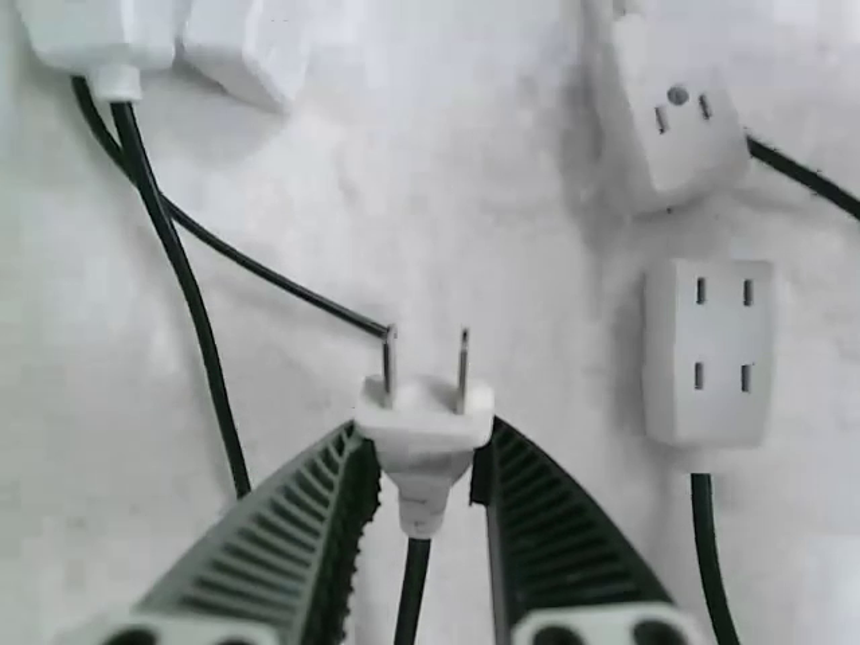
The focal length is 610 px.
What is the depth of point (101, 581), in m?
0.167
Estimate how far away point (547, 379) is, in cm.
16.9
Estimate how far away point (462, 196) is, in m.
0.171
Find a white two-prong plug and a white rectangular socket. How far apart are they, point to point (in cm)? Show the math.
White two-prong plug: pixel (425, 423), depth: about 11.9 cm
White rectangular socket: pixel (708, 309), depth: about 15.9 cm
Gap across the image: about 7.7 cm
Depth gap = 15.9 - 11.9 = 4.0 cm
Distance = sqrt(gap across the image^2 + depth gap^2) = sqrt(7.7^2 + 4.0^2) = 8.7 cm
